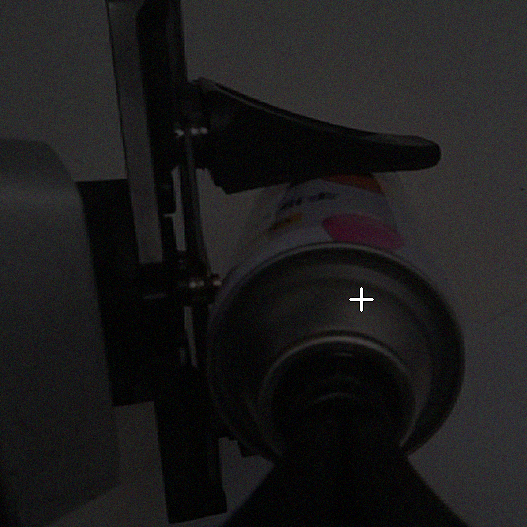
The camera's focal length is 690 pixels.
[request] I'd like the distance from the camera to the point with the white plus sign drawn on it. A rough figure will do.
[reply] ~148 millimetres
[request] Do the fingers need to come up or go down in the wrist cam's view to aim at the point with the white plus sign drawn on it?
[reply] up
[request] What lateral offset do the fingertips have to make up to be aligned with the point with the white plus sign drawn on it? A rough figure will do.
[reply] right 5 millimetres
